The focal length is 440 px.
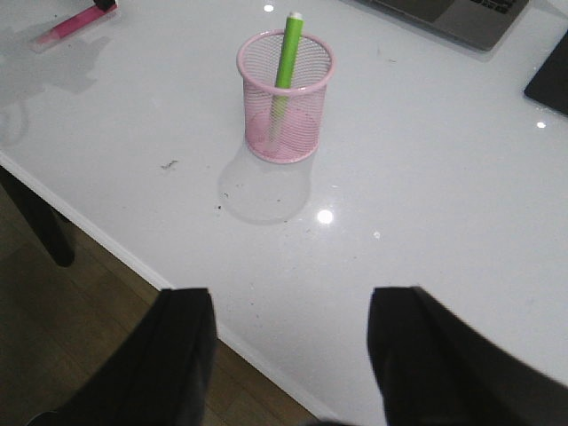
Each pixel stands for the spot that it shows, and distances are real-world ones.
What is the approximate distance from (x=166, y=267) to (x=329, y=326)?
14.9 cm

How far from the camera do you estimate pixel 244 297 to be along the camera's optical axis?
1.215ft

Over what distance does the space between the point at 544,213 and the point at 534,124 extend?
12.6 cm

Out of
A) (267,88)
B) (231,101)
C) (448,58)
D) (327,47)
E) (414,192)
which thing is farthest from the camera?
(448,58)

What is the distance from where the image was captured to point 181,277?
0.379m

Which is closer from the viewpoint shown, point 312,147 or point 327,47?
point 327,47

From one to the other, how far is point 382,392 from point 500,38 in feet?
1.985

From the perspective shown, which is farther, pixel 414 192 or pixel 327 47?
pixel 414 192

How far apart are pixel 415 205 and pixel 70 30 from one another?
0.476m

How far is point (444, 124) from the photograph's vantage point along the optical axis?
0.498m

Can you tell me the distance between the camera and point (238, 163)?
17.87 inches

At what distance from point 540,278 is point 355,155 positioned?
0.206 m

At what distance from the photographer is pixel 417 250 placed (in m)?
0.403

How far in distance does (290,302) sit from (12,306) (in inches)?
41.67

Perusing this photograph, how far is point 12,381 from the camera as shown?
1038 millimetres

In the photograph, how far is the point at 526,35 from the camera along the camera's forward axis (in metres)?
0.602

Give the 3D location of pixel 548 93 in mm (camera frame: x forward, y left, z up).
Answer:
(529, -320, 131)

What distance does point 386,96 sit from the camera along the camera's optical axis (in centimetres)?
52.2

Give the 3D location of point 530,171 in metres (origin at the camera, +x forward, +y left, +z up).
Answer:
(0.463, -0.262, 0.033)

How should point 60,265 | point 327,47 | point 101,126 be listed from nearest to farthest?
point 327,47 → point 101,126 → point 60,265

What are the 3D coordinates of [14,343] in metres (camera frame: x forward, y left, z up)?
(1.086, 0.657, -0.348)

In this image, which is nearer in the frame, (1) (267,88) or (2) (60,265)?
(1) (267,88)

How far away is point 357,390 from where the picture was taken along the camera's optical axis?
1.090 feet
